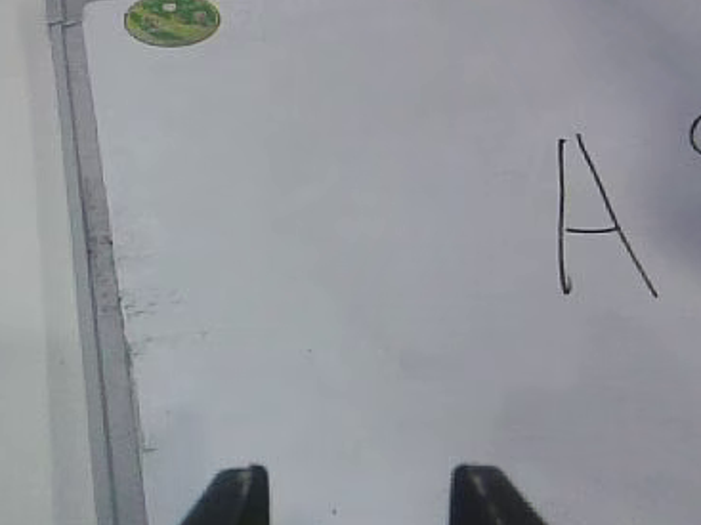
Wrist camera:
Input: Based on this photo, what's the distance between the point at <434, 245> and the point at <306, 419> in centimeters?
Output: 11 cm.
Input: Of the point at <142, 155> and the point at <306, 419>, which sits deeper in the scene?
Output: The point at <142, 155>.
Input: If you measured from the camera, would the point at <295, 430> or the point at <434, 245> be closer?
Output: The point at <295, 430>.
Input: What's the distance to the point at <489, 27> from the camera position in centimeters?
Output: 56 cm.
Input: what's the gap in depth from the point at <348, 335> to the point at <633, 126>
Give it in centimeters.
Output: 10 cm.
